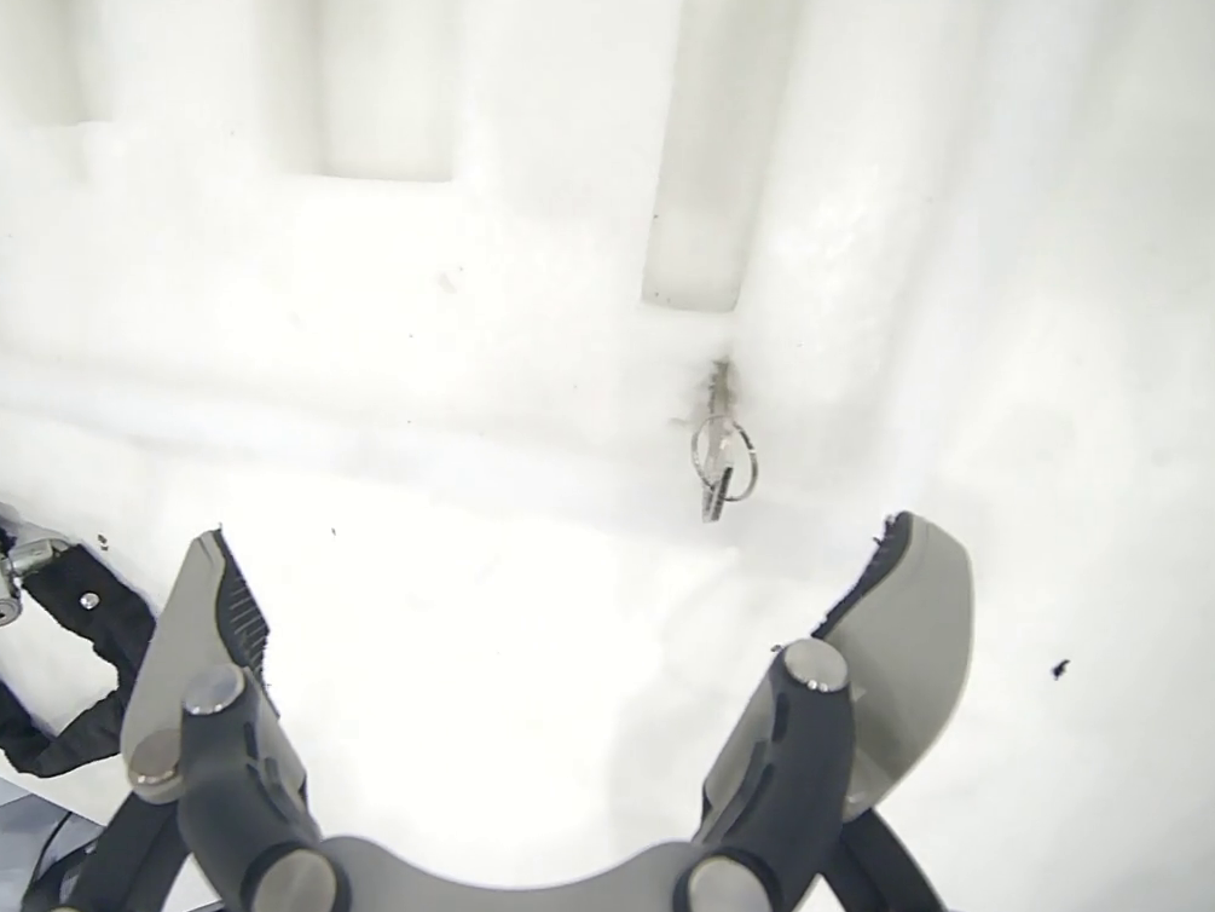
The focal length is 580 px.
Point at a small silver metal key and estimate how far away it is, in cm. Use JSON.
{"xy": [712, 457], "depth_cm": 14.7}
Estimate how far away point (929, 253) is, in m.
0.115
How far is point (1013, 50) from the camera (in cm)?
9.5
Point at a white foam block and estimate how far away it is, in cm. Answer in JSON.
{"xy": [505, 313], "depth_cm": 14.5}
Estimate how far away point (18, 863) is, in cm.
56.4
